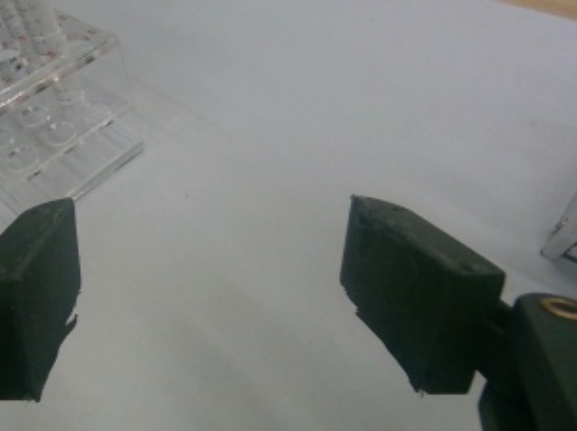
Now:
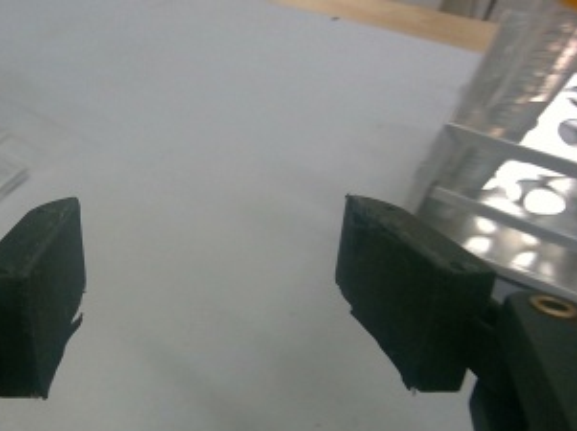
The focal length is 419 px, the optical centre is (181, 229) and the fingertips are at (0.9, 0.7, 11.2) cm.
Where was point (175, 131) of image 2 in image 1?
[295, 114]
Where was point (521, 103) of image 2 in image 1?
out of view
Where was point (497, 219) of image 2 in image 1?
out of view
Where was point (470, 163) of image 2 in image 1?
out of view
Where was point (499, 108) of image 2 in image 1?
out of view
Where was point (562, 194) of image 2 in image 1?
out of view
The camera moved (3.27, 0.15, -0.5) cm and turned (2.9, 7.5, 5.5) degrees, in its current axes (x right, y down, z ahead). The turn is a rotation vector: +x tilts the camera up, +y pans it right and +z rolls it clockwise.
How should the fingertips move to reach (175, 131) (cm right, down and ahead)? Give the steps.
In image 1: (295, 114)
Lens distortion: small
Without the rotation = (295, 114) rotated by (-2.9, -7.5, -5.5) degrees = (227, 132)
Disparity in x = 227 − 175 = 52 px
Pixels from centre = 227 − 181 = 46 px
Depth = (focal length × move right − pixels from centre × move ahead) ÷ disparity = (419 × 3.27 − 46 × (-0.5)) ÷ 52 = (1370.13 − (-23)) ÷ 52 = 1393.13 ÷ 52 = 26.8 cm
Right of the camera = (x − centre x) × depth ÷ focal length = (175 − 181) × 26.8 ÷ 419 = -0.4 cm
Down from the camera = (y − centre y) × depth ÷ focal length = (131 − 229) × 26.8 ÷ 419 = -6.3 cm
Offset = (right, down, depth) − fingertips = (-0.4, -6.3, 26.8) − (0.9, 0.7, 11.2) = (-1.3, -7.0, 15.6) cm
Would closing now pinch that exact spot? no
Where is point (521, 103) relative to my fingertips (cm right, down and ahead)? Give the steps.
In image 1: out of view, so can't triangulate
Depth ≈ 14.6 cm
Right of the camera ≈ 12.0 cm
Down from the camera ≈ -4.5 cm
Offset = (right, down, depth) − fingertips = (12.0, -4.5, 14.6) − (0.9, 0.7, 11.2) = (11.1, -5.2, 3.4) cm
Would closing now pinch that exact spot? no
